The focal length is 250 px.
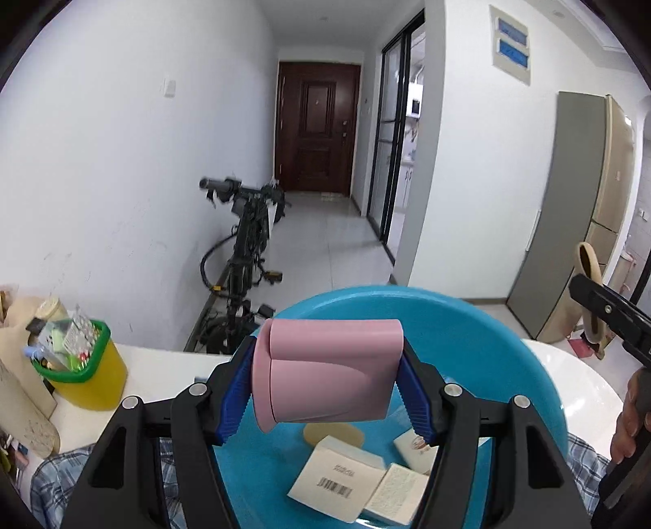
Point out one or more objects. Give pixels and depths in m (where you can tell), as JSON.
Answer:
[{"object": "dark door", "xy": [317, 126], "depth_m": 3.208}, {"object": "checked cloth", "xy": [53, 480]}, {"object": "white barcode box", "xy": [337, 480], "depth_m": 0.147}, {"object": "bicycle", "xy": [244, 252], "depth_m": 0.859}, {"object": "blue basin", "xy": [508, 350], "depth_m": 0.231}, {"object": "white table", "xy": [162, 366], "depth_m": 0.283}]

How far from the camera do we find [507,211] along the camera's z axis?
4.061ft

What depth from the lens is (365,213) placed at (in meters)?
3.103

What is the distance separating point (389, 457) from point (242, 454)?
156mm

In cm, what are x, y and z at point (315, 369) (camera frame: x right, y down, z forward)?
(-0.4, 3.7, 9.3)

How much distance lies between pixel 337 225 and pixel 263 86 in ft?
6.149

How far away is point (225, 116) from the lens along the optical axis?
1347mm

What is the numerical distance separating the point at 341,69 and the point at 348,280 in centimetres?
312.2

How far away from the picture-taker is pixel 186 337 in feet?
3.700

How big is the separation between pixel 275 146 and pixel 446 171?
2.947 meters

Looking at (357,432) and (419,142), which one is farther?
(419,142)

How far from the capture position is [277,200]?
3.019 feet

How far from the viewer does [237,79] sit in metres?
1.360

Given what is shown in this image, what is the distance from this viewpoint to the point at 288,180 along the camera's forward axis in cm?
366.2

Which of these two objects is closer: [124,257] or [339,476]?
[339,476]

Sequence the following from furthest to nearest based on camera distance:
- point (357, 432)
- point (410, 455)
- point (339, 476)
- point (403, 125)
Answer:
point (403, 125) > point (357, 432) > point (410, 455) > point (339, 476)

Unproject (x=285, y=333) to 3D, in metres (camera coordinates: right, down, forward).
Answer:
(-0.016, 0.023, 0.097)

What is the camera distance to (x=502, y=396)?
21.8cm
